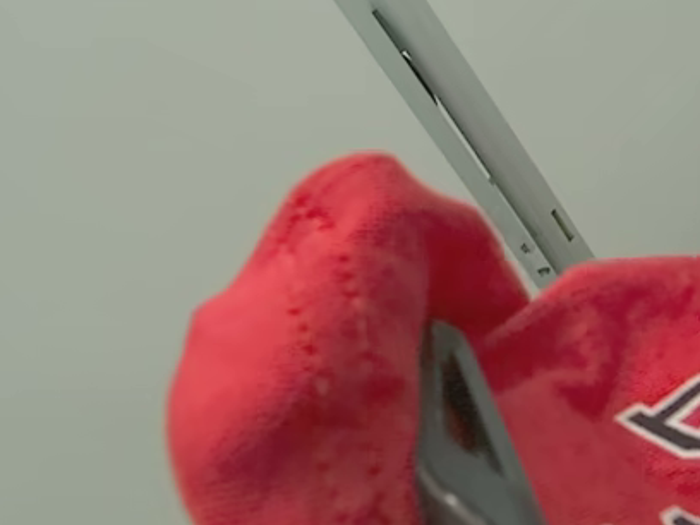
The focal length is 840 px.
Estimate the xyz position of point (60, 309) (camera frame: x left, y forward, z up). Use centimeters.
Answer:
(17.5, 50.8, -2.8)

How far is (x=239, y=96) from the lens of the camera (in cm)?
61.1

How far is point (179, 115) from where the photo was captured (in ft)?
1.897

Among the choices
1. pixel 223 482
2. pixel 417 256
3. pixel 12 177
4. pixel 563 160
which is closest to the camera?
pixel 223 482

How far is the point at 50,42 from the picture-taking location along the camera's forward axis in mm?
531

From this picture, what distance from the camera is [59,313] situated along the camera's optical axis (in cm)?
50.8

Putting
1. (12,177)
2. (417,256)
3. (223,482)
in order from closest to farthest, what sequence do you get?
1. (223,482)
2. (417,256)
3. (12,177)

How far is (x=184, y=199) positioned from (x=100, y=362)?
0.410ft

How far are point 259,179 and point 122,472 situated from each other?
227mm

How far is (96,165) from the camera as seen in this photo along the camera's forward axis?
53.6 centimetres

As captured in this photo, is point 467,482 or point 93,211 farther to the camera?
point 93,211

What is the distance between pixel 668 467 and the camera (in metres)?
0.096

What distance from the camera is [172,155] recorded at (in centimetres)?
57.0

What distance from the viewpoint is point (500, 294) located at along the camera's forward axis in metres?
0.106

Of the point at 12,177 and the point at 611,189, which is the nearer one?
the point at 12,177

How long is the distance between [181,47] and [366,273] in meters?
0.541

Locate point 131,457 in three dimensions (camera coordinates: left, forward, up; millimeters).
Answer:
(136, 518, -122)

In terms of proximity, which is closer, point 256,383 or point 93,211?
point 256,383

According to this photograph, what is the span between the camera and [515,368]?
106mm

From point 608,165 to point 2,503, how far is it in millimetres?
637

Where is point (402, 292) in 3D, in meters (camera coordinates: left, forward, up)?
(-0.006, 0.085, -0.003)

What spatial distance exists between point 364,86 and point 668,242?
0.392 meters

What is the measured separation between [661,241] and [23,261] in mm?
633
